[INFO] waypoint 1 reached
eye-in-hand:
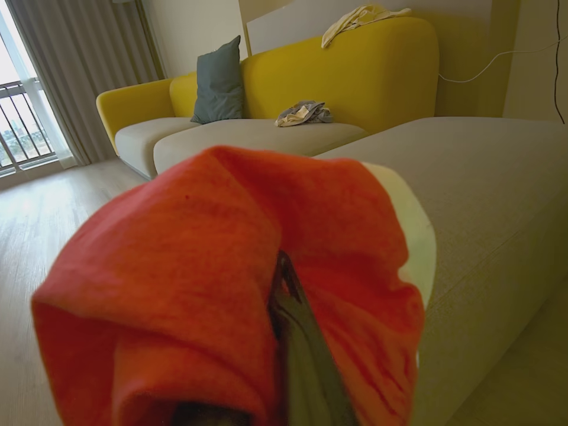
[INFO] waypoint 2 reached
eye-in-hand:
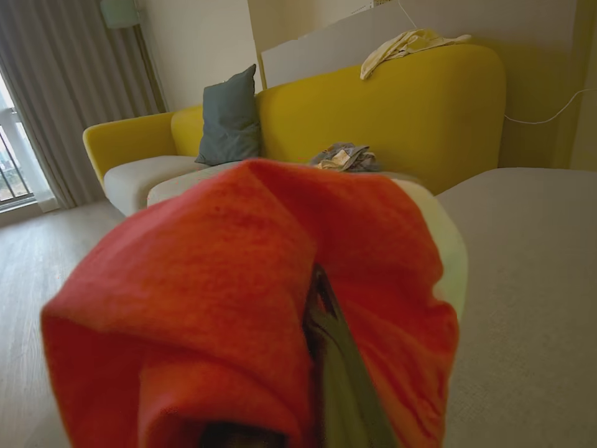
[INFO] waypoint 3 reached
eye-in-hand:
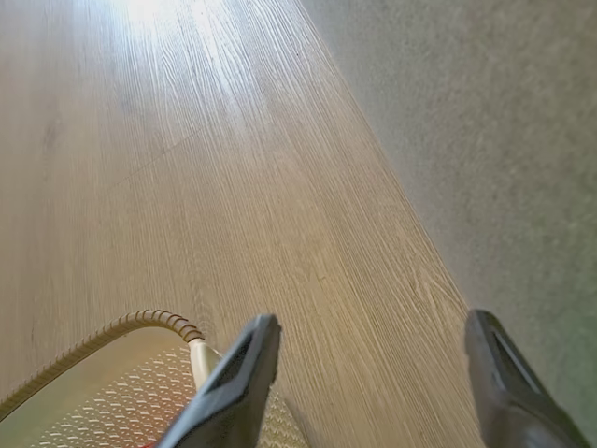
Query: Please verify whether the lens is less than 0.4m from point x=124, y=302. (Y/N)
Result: N
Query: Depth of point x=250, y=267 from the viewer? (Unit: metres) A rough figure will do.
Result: Roughly 0.5m
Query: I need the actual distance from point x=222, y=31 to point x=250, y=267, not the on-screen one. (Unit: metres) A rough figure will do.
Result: Roughly 0.4m
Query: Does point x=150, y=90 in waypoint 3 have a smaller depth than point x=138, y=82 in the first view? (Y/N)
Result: Y
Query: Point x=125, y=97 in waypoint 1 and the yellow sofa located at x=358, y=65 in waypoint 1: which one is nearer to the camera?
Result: The yellow sofa located at x=358, y=65 in waypoint 1
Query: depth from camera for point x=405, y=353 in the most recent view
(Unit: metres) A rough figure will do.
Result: Roughly 0.4m
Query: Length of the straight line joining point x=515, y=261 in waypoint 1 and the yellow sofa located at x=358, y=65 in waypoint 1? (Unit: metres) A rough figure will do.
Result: Roughly 0.9m
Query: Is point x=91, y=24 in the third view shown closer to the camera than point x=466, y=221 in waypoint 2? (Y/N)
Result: N
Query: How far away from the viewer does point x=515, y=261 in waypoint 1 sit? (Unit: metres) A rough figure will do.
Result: Roughly 0.4m
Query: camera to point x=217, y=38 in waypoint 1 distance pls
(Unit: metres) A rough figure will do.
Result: Roughly 2.2m
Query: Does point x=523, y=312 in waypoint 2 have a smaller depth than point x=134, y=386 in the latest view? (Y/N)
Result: Y
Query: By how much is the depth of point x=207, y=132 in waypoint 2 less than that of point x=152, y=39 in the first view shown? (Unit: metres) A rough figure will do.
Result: 1.5m
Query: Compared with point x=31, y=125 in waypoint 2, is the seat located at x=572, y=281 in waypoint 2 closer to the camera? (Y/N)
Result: Y
